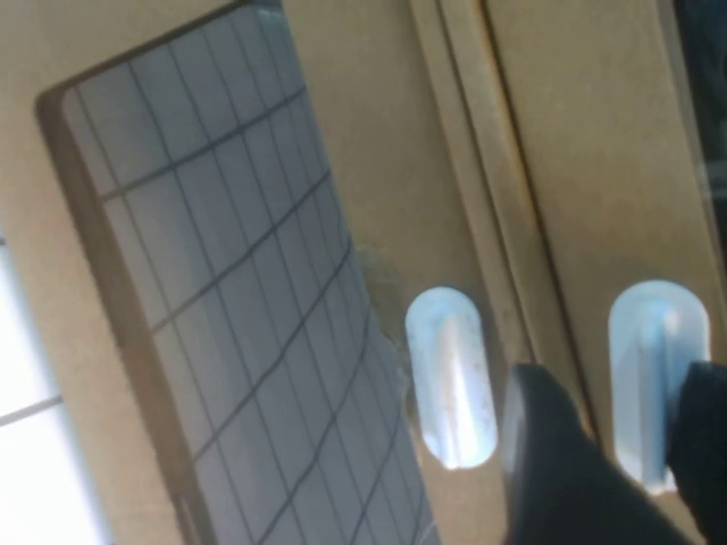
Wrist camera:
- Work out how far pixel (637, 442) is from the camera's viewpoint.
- approximately 12.5 centimeters
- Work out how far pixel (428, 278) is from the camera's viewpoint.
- approximately 14.6 centimeters
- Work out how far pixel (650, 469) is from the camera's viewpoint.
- approximately 12.4 centimeters
